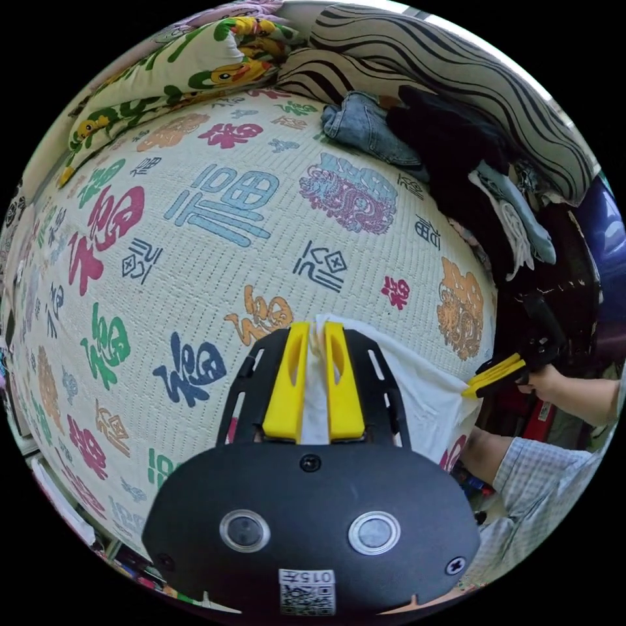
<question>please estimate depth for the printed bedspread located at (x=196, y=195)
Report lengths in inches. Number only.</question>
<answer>7.6</answer>
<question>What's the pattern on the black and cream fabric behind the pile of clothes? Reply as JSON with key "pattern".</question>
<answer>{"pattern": "wavy stripes"}</answer>
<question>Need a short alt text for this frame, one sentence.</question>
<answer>A gripper holds a white cloth over a bed with a colorful printed cover, with clothes piled nearby.</answer>
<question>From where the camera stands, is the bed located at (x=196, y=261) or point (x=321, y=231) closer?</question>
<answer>bed located at (x=196, y=261)</answer>
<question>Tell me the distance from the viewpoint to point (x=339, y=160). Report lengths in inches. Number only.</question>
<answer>10.4</answer>
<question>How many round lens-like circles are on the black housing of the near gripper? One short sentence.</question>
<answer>There are two round lens-like circles on the housing.</answer>
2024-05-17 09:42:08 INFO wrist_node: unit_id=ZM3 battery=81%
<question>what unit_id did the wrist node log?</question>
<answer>It logged ZM3.</answer>
